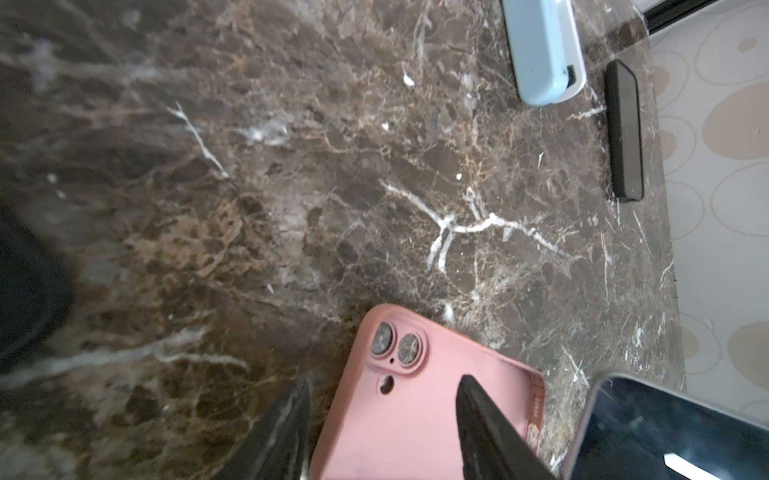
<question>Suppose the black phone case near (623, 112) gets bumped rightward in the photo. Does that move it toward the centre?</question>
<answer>No.</answer>
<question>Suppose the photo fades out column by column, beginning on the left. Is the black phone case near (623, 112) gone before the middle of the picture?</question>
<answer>No.</answer>
